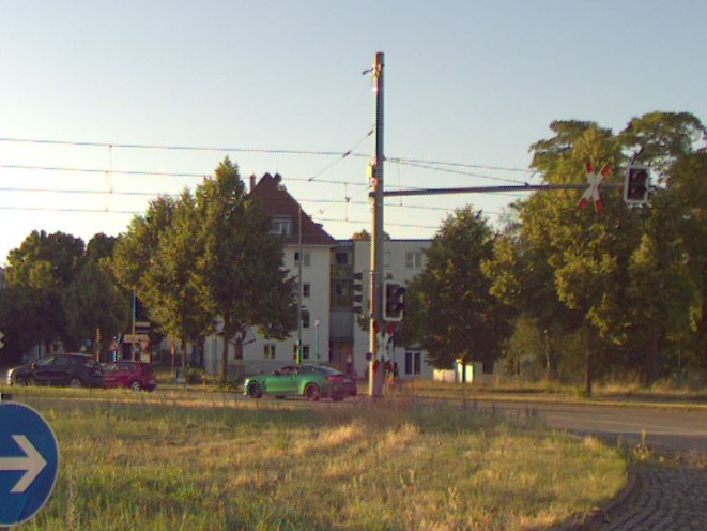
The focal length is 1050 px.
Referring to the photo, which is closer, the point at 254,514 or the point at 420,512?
the point at 254,514

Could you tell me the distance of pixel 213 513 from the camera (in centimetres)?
724

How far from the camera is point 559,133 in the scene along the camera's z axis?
186 ft

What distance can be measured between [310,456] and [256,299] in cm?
4484

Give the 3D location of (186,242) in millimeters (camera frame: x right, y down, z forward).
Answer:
(-9036, -1222, 56676)

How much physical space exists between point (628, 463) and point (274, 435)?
4.24 metres

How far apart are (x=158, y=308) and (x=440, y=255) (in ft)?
53.5

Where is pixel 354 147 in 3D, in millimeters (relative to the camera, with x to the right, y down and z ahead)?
(-100, -3084, 29616)

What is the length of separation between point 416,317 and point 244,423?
4611cm

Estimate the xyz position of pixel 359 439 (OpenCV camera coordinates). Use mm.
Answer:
(49, 2253, 14401)

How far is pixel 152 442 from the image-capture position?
1284 cm

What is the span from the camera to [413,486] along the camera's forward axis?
31.0ft

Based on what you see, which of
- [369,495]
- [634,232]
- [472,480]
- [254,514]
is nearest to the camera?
[254,514]

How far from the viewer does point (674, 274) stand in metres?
52.2

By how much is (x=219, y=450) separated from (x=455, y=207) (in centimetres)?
5315

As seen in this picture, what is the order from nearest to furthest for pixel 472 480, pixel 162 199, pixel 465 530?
1. pixel 465 530
2. pixel 472 480
3. pixel 162 199

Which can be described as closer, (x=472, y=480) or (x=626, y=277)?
(x=472, y=480)

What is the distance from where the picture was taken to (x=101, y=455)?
34.4ft

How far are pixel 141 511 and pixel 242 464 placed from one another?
3.57m

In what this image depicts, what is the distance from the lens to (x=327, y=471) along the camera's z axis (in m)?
10.7

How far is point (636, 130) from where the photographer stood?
55107mm

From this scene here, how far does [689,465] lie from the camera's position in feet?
46.3
